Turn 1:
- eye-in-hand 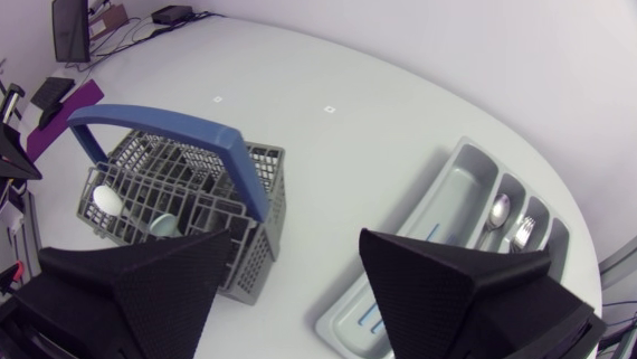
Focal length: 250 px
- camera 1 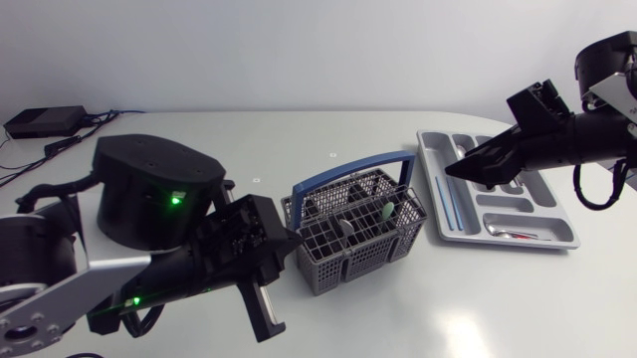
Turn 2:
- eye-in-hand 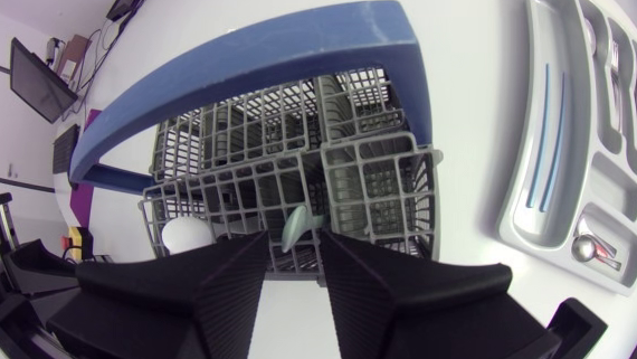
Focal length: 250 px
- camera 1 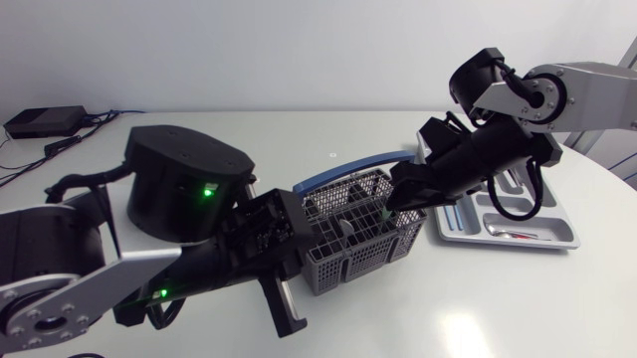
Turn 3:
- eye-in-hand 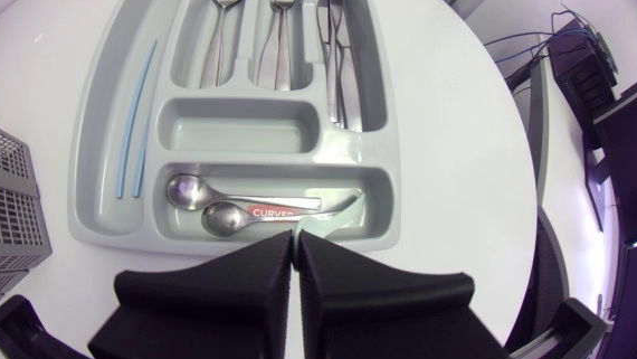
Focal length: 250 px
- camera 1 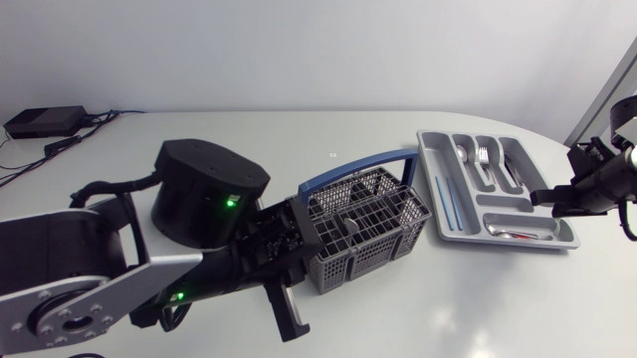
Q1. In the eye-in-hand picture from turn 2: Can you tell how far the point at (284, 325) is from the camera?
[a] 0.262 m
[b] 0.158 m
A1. [a] 0.262 m

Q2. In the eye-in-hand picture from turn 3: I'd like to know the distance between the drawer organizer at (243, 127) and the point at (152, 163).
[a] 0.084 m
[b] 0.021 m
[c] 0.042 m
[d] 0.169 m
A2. [a] 0.084 m

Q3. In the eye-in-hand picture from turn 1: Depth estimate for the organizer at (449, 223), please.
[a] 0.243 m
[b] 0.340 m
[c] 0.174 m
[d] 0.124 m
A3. [b] 0.340 m

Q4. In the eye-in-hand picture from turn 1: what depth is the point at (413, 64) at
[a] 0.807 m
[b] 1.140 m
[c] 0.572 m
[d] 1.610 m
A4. [c] 0.572 m

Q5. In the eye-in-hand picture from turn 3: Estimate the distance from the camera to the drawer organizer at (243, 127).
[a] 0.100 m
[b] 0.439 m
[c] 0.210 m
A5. [c] 0.210 m

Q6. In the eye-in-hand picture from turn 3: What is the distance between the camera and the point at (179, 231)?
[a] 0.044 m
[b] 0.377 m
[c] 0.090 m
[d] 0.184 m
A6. [d] 0.184 m

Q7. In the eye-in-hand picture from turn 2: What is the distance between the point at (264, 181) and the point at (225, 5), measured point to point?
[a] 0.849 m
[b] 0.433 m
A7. [b] 0.433 m

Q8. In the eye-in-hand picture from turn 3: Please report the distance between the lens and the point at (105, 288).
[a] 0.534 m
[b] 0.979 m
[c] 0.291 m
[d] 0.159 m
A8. [d] 0.159 m

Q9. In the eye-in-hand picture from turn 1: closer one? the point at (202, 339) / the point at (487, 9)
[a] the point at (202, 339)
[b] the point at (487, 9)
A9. [a] the point at (202, 339)

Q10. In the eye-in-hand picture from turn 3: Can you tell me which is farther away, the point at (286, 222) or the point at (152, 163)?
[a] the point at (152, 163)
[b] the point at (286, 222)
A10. [b] the point at (286, 222)

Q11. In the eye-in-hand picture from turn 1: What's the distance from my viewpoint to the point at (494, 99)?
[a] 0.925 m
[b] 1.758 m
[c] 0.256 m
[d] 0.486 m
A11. [d] 0.486 m

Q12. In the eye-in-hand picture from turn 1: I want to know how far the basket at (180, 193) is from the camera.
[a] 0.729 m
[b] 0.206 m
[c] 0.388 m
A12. [b] 0.206 m

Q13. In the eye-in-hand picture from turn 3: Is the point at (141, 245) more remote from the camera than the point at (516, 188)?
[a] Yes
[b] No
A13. [b] No

